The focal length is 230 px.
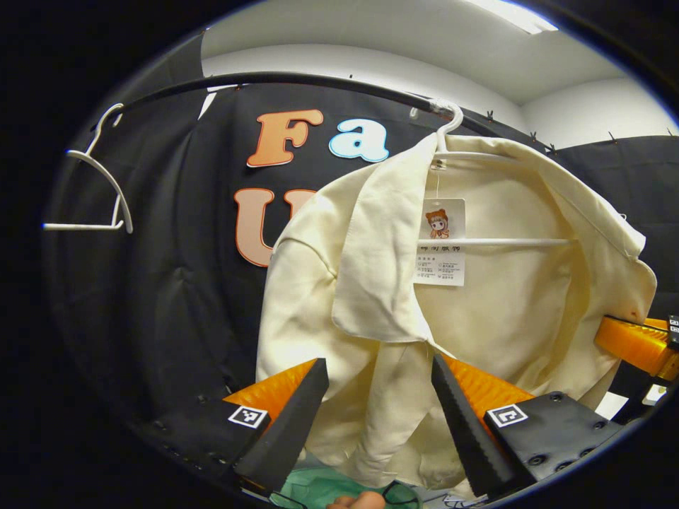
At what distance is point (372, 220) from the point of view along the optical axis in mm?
180

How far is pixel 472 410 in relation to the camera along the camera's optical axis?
6.2 centimetres

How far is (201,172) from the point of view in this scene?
0.745 metres

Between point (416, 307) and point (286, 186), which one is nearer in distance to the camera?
point (416, 307)

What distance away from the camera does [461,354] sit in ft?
0.564

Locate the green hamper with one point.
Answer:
[313, 488]

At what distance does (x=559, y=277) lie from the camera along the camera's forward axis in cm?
14.2

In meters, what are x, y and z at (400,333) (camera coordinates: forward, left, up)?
(0.159, -0.045, -0.069)

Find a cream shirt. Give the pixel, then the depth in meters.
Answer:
(494, 318), 0.166 meters

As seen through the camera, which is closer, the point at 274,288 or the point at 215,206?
the point at 274,288

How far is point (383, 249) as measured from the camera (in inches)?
6.82

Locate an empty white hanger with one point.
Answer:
(107, 174)

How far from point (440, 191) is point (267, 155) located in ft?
2.493

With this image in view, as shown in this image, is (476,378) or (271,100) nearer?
(476,378)

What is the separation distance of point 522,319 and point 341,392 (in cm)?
20.3

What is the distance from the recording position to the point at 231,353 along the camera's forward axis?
81.7 cm

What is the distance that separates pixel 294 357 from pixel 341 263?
0.109m

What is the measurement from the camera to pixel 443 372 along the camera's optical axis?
0.105 m

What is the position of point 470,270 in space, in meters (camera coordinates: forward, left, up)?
(0.180, -0.119, -0.017)

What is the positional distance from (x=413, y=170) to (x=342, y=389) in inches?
9.92

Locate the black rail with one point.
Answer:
[295, 78]
